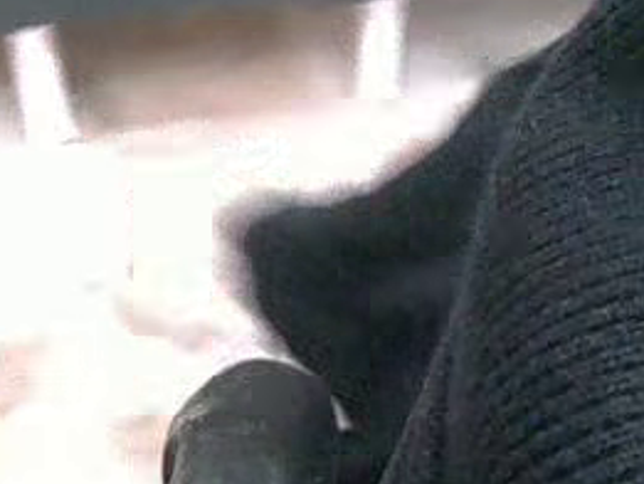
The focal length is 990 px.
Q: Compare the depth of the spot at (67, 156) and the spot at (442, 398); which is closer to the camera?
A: spot at (442, 398)
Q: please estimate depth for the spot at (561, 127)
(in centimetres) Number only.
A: 7.0
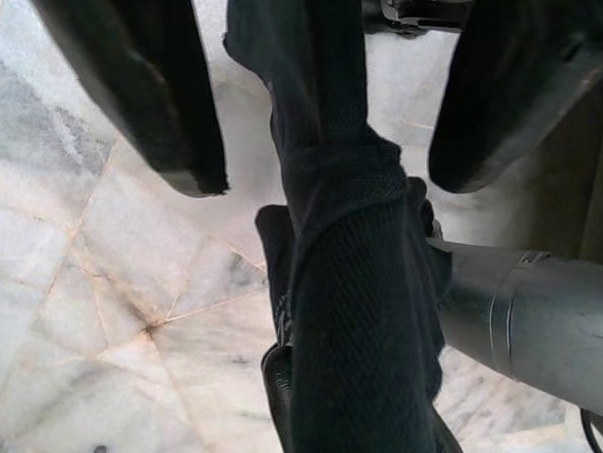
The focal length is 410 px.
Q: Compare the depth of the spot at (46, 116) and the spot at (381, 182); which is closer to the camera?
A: spot at (381, 182)
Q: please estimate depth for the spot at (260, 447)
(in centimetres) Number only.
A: 100.4
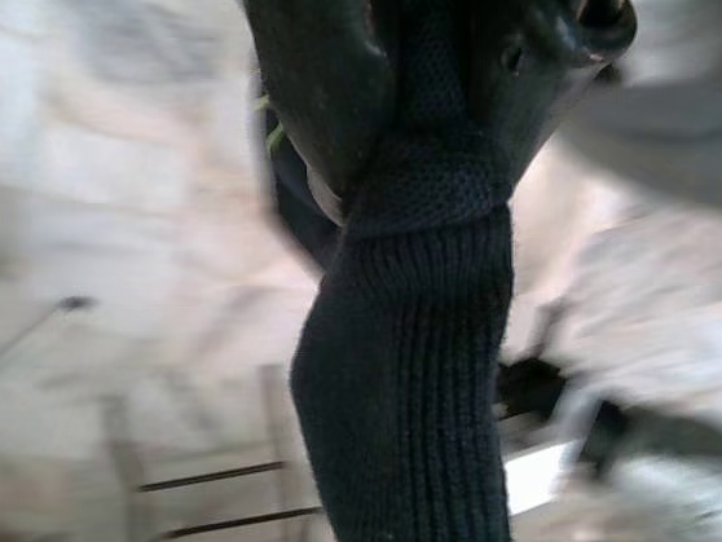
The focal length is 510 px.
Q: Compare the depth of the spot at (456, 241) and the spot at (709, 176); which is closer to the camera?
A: spot at (456, 241)
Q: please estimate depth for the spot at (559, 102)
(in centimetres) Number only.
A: 6.3
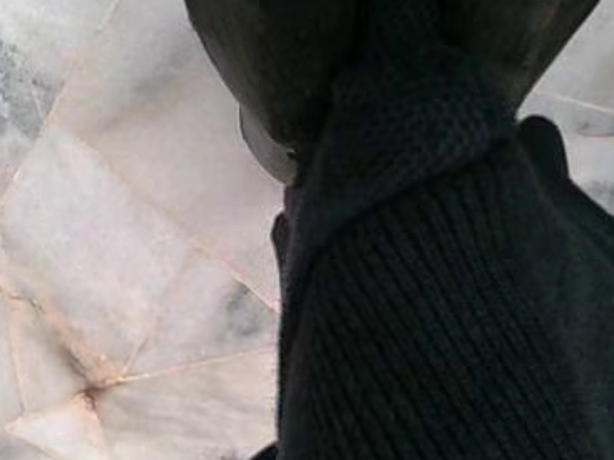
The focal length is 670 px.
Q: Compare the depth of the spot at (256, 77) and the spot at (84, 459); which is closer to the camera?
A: spot at (256, 77)
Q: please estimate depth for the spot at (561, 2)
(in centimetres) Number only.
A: 6.1
